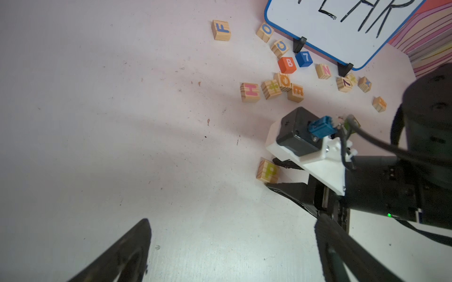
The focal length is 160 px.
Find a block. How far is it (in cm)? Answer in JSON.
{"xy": [220, 26], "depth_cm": 28.9}
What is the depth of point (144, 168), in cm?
20.0
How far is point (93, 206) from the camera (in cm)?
17.2
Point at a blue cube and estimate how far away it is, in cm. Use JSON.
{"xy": [303, 56], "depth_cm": 35.6}
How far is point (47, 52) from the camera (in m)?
0.20
